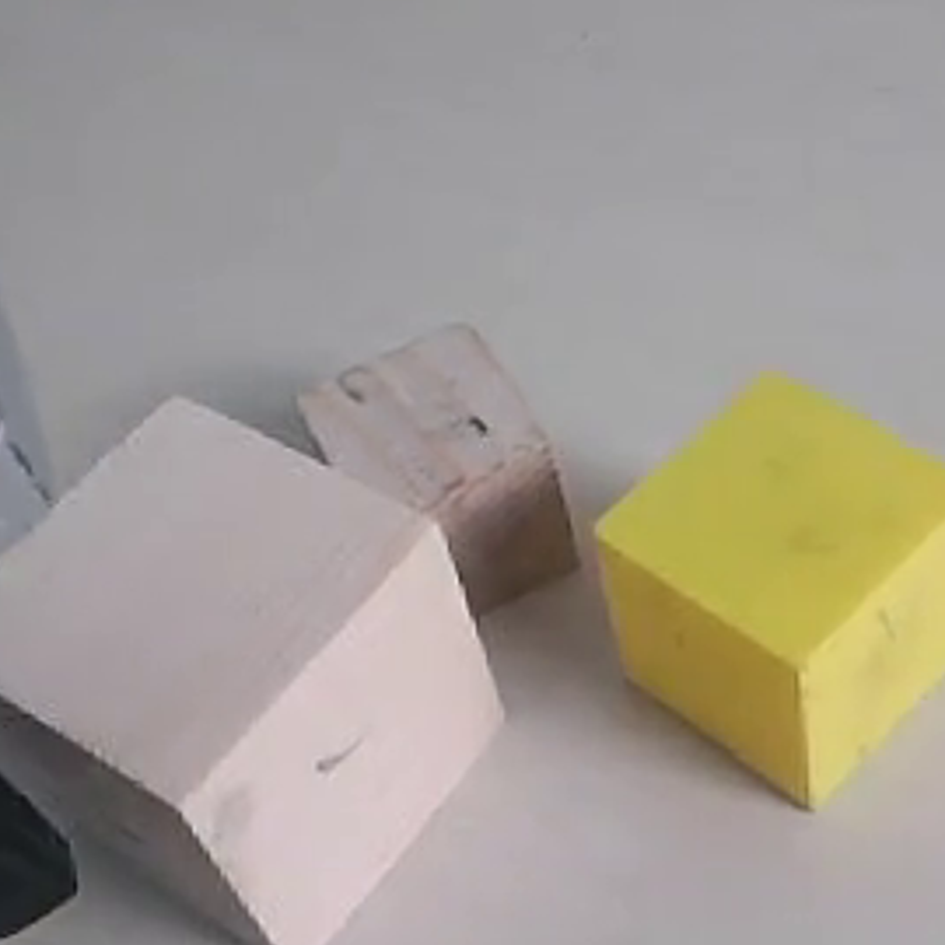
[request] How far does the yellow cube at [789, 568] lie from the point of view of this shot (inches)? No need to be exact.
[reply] I'd say 14 in.
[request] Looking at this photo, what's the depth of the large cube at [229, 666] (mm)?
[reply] It's about 346 mm away.
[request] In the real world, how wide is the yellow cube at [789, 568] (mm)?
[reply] 79 mm or so.
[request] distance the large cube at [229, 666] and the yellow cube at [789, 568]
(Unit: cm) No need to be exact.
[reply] Close to 12 cm.
